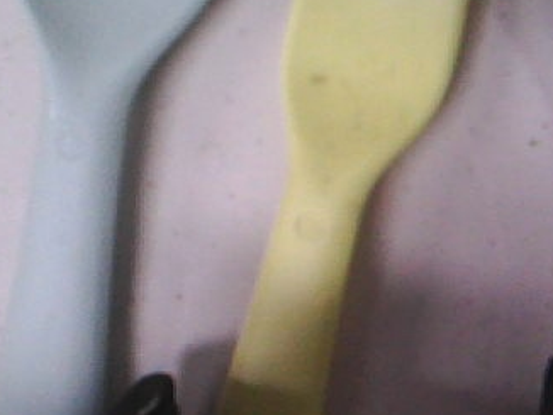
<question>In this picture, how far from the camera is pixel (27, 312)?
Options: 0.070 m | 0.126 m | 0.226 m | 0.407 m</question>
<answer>0.126 m</answer>
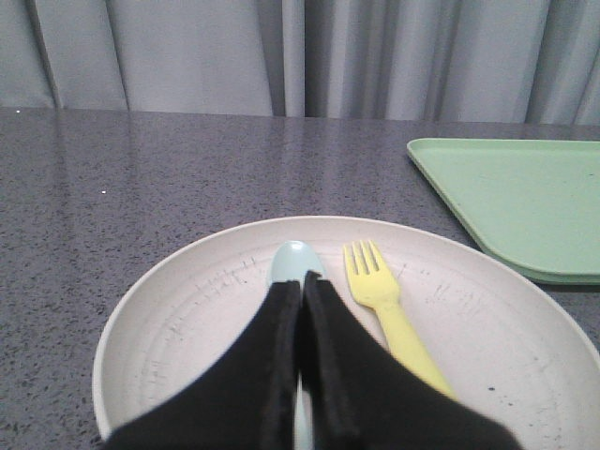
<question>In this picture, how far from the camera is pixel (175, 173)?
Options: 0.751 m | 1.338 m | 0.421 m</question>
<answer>0.421 m</answer>
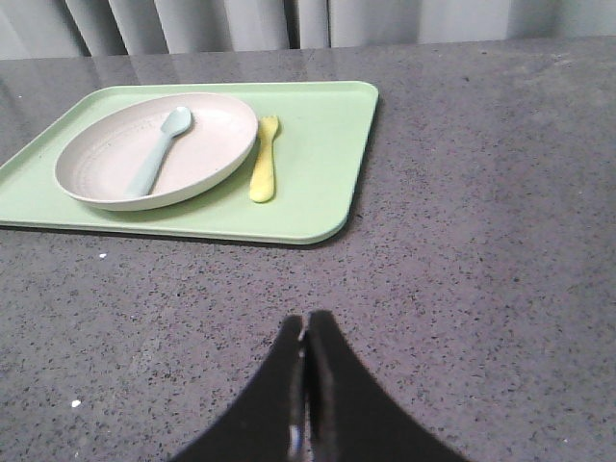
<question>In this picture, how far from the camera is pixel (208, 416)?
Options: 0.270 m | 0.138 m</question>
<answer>0.270 m</answer>
